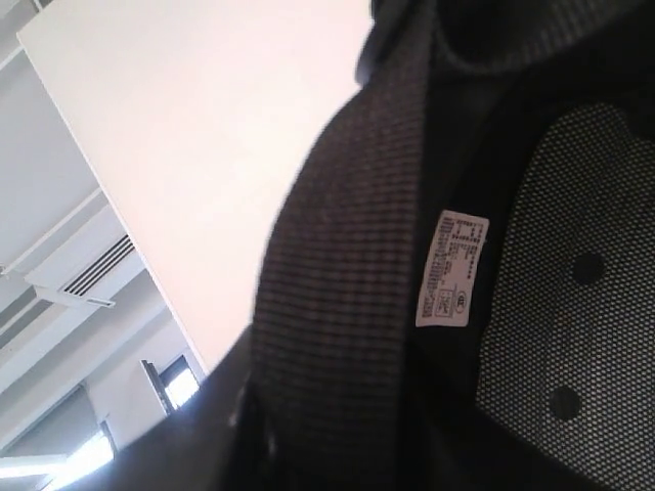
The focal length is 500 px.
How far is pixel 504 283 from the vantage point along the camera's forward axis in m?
0.171

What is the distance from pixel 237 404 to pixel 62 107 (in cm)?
170.6

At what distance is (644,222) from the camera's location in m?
0.165

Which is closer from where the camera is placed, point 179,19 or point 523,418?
point 523,418

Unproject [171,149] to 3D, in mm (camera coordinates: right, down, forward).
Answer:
(-398, -195, 1307)

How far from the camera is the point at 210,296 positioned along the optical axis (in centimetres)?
110.5

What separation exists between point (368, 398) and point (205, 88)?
1366 mm

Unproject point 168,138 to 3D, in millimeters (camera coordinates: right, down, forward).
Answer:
(-411, -227, 1326)

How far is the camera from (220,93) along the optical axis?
1309mm

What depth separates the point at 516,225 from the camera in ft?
0.556

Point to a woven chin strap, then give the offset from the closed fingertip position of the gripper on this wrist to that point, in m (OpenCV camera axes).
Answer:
(338, 266), offset (0.002, -0.026, -0.045)

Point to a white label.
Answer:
[450, 268]

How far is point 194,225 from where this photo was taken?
1190mm

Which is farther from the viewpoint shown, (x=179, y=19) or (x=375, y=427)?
(x=179, y=19)

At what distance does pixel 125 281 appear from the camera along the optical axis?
12.091 feet

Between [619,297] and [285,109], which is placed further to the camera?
[285,109]

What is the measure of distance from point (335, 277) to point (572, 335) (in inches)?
4.95

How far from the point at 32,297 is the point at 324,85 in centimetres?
314.9

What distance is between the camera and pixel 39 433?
3.877 m
